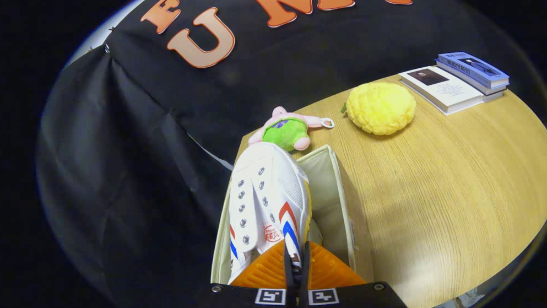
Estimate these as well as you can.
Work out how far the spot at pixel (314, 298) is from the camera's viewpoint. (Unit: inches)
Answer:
2 inches
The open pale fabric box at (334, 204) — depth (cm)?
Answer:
32 centimetres
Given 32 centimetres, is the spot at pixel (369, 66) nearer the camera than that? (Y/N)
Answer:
N
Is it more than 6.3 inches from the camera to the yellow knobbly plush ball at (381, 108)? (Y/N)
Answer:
Y
